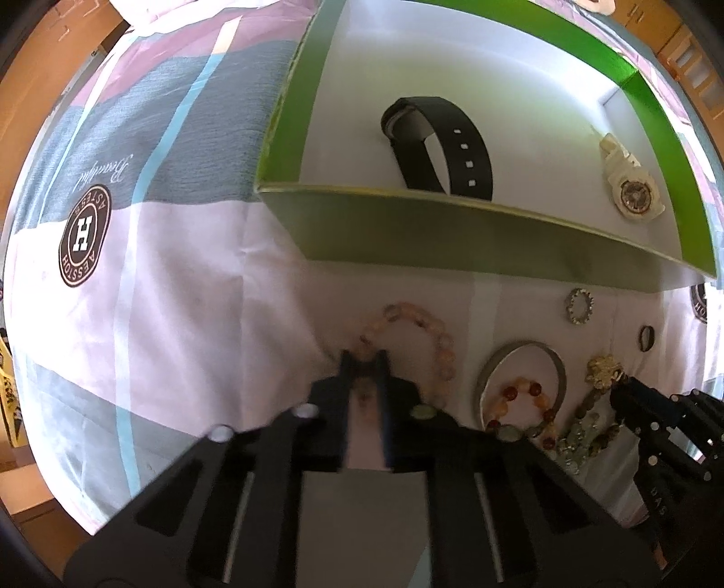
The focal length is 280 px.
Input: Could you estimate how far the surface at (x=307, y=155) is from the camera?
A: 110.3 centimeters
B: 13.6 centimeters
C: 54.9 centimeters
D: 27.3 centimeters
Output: B
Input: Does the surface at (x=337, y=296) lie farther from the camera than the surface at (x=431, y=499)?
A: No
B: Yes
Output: B
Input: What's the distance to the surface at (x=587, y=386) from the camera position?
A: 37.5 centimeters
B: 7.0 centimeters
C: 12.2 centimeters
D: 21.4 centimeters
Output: C
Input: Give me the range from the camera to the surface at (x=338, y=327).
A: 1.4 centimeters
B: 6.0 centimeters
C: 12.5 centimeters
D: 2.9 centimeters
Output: C
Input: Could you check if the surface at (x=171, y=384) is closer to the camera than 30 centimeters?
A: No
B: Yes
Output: B
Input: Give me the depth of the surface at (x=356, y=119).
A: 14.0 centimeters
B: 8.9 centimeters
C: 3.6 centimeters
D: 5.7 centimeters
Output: A
